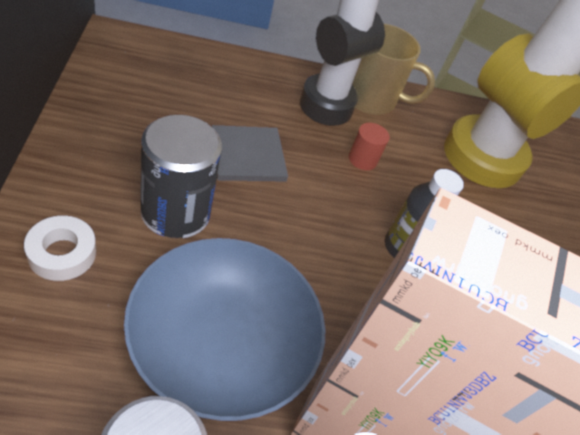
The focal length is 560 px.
Question: please estimate depth for the mug near <390, 73>
Round it. Spell it out.
Answer: seventy-two centimetres

Question: how far is the mug near <390, 73> from the point at <427, 55> in real life
Round it. Spell it out.
Answer: one hundred ninety-three centimetres

Question: I need to know which is nearer the camera, the can near <178, 175> or the cylinder near <368, 146>.
Answer: the can

Question: Which of the point at <563, 132> and the point at <427, 55> is the camera farther from?
Answer: the point at <427, 55>

Question: How far is the point at <517, 73> from where the picture was taken? Round it. Spell it out.
Answer: sixty-four centimetres

